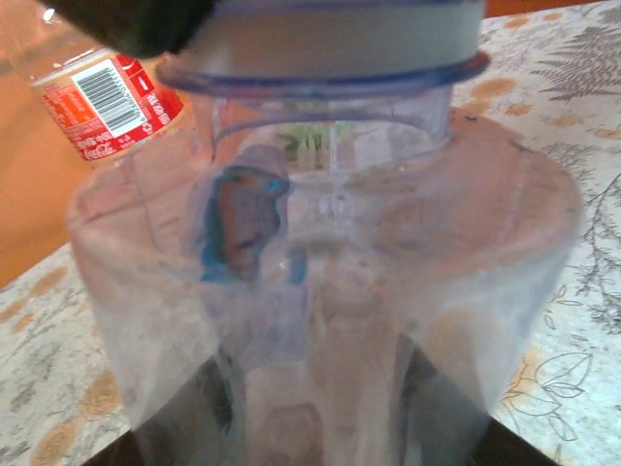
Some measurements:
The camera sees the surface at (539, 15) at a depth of 45.6 centimeters.
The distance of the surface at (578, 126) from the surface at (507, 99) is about 7.8 centimeters.
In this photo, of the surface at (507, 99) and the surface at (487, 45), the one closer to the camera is the surface at (507, 99).
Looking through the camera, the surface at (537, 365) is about 16.2 centimeters away.
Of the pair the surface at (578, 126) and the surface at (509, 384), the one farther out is the surface at (578, 126).
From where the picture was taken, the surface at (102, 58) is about 18.2 centimeters away.
